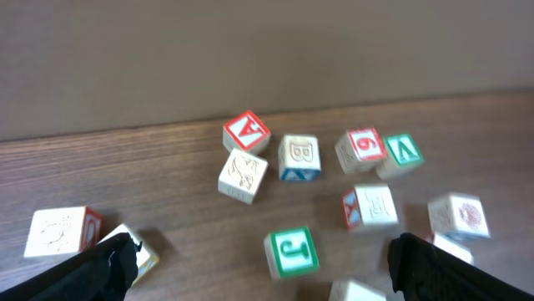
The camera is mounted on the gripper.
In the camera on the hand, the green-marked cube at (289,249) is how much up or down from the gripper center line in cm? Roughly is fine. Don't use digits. down: seven centimetres
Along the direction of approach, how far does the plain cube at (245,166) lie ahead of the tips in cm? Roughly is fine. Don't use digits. eleven centimetres
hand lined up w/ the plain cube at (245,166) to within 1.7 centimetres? no
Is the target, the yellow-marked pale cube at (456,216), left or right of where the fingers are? right
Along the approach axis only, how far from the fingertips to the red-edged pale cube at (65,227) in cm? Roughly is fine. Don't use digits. six centimetres
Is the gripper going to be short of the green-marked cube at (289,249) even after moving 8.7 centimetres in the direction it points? no
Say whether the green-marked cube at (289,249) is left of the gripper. no
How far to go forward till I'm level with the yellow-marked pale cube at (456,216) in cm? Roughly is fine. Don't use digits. eleven centimetres
